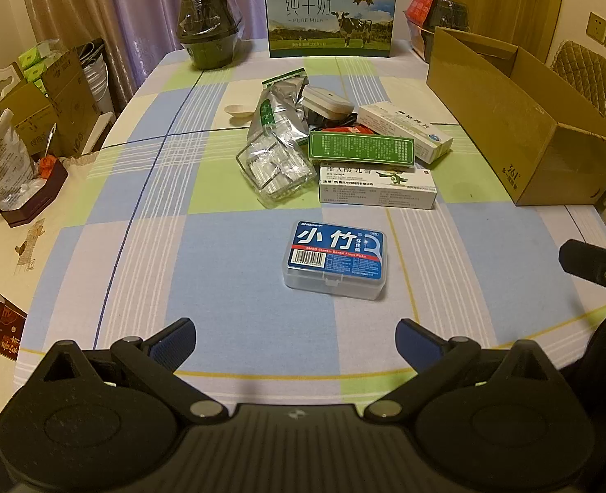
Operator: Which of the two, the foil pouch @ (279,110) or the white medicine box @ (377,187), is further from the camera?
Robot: The foil pouch sits farther back.
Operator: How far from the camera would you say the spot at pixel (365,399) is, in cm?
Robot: Estimated at 20.8cm.
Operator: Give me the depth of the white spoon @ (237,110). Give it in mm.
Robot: I'd say 418mm.
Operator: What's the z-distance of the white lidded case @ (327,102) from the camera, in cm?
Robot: I'd say 37.2cm.
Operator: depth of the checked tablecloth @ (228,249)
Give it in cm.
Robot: It's roughly 29.2cm from the lens.
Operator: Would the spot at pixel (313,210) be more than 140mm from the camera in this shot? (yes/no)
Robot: yes
